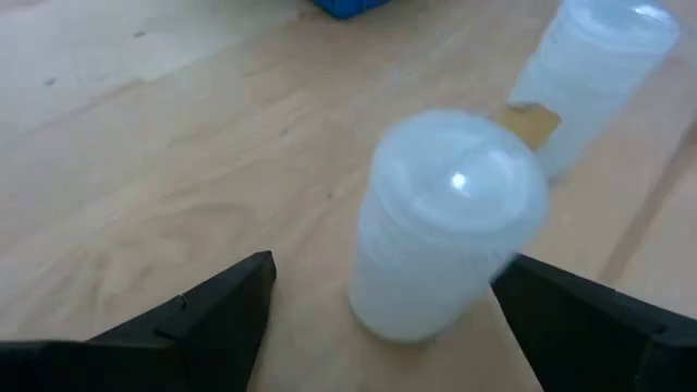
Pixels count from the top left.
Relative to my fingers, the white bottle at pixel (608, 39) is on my right.
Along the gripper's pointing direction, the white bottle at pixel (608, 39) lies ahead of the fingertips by 15 mm.
